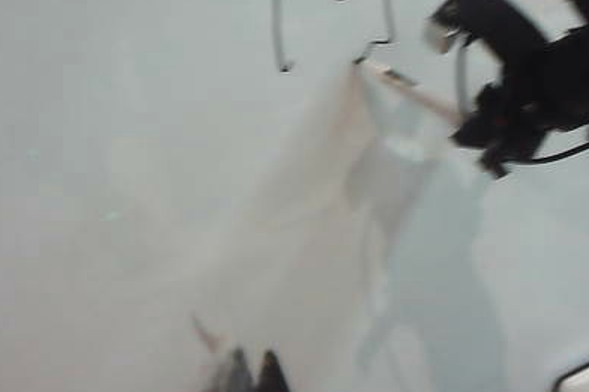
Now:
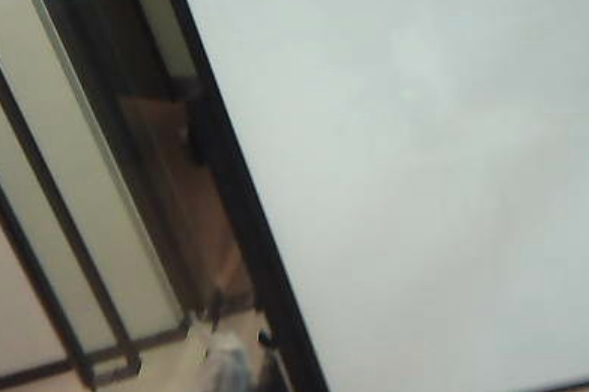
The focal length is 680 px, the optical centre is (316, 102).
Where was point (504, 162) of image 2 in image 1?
[172, 298]
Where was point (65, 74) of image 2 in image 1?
out of view
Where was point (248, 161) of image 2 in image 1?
out of view
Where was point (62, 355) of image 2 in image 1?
out of view
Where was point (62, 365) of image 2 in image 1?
out of view
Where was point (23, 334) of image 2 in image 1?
out of view
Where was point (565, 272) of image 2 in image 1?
out of view
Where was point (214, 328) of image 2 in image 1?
out of view
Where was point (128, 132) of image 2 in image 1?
out of view
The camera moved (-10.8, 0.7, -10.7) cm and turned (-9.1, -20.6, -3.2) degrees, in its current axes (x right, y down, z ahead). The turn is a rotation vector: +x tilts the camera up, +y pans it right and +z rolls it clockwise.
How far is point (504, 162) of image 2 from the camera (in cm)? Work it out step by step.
Same point in image 1: (172, 298)
Lens distortion: small
Without the rotation = (172, 298) rotated by (9.1, 20.6, 3.2) degrees = (413, 181)
Parallax in x = 413 - 504 = -91 px
Pixels from centre = 413 - 316 = 97 px
Depth = (focal length × move right - pixels from centre × move ahead) / parallax = (680 × (-10.8) - 97 × (-10.7)) / (-91) = (-7344 - (-1037.9)) / (-91) = -6306.1 / (-91) = 69.3 cm
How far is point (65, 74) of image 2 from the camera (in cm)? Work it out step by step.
Same point in image 1: out of view, so can't triangulate
Depth by eye ≈ 216.2 cm
